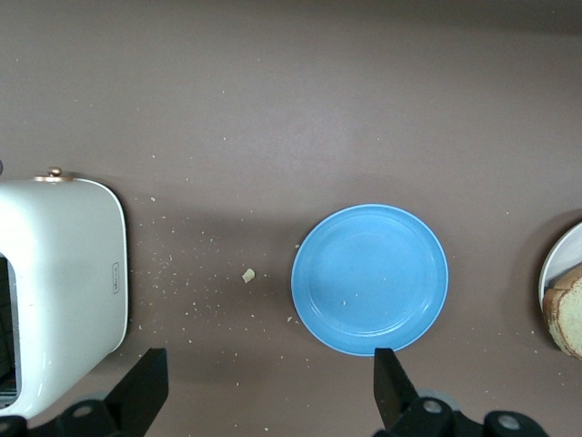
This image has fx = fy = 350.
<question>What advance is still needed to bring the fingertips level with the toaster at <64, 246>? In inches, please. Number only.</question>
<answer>7</answer>
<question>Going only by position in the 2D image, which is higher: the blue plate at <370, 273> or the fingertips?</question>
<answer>the blue plate at <370, 273></answer>
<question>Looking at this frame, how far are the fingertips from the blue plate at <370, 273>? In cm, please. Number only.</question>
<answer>32</answer>
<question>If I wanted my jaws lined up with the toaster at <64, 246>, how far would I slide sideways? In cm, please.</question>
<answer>left 21</answer>
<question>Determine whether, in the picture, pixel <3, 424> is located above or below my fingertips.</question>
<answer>below</answer>
